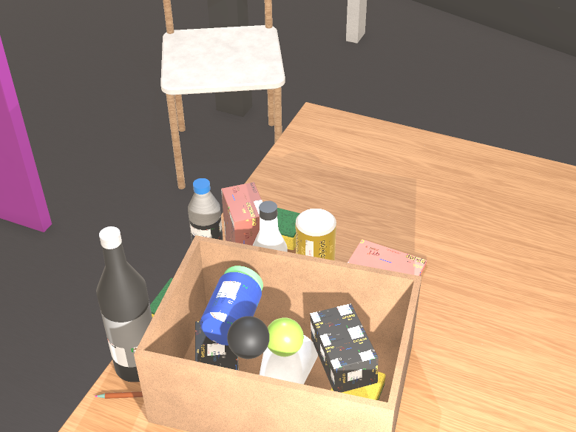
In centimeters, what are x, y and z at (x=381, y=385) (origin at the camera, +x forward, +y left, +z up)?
(131.1, -15.1, -27.3)

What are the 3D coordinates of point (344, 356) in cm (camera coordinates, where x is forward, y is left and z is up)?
(121.5, -8.5, -21.0)

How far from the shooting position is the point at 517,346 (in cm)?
139.9

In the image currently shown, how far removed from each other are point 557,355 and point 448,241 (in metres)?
0.317

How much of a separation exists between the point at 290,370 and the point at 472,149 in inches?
30.96

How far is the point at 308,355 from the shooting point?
1.302 meters

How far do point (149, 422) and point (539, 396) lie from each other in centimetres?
62.8

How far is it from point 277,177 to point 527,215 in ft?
1.716

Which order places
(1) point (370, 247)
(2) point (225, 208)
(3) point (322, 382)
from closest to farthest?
(3) point (322, 382)
(2) point (225, 208)
(1) point (370, 247)

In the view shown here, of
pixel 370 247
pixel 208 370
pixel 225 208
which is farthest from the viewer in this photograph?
pixel 370 247

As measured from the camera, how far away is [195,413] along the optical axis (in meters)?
1.239

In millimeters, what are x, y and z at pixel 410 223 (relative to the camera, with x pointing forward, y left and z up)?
(1636, -246, -14)

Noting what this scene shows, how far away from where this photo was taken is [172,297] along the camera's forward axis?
1.273 meters

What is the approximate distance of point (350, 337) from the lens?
4.081 ft

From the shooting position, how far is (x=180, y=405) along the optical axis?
4.055 ft

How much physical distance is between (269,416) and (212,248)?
0.309m

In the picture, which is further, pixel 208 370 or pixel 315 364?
pixel 315 364

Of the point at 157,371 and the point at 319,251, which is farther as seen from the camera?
the point at 319,251

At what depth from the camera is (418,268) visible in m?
1.525

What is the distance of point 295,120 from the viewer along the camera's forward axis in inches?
74.98

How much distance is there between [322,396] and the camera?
44.35 inches

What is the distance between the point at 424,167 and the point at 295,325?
0.650 metres
